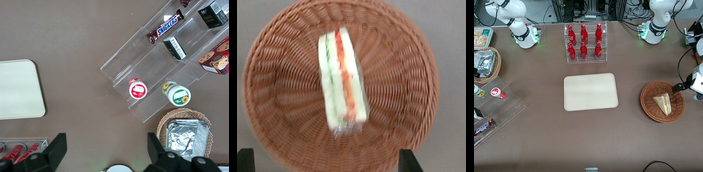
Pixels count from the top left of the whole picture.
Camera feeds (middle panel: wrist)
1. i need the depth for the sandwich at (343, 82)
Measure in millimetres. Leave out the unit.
308
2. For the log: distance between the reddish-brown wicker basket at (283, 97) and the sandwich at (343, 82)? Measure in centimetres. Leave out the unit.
14.5
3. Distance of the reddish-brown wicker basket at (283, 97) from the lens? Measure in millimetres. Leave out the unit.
407
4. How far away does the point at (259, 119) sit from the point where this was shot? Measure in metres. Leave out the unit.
0.380
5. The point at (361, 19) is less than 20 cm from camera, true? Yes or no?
no
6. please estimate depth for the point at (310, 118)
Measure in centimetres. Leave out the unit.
41.4
